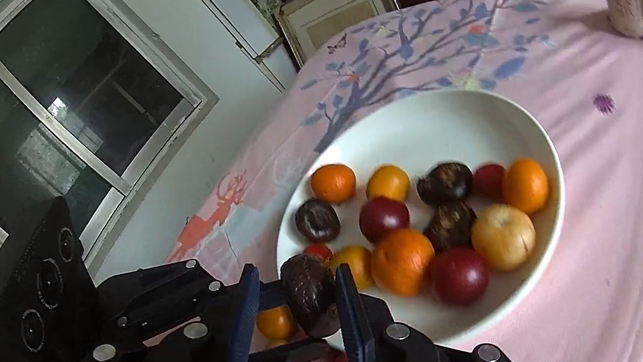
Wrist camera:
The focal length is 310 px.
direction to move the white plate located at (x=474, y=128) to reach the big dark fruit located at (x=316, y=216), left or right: left
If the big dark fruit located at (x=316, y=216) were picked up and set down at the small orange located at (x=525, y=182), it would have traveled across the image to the right.
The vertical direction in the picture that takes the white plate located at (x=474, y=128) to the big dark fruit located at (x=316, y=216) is down.
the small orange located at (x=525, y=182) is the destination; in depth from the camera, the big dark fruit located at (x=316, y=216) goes closer
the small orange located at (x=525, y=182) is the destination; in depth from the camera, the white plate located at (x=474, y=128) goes closer
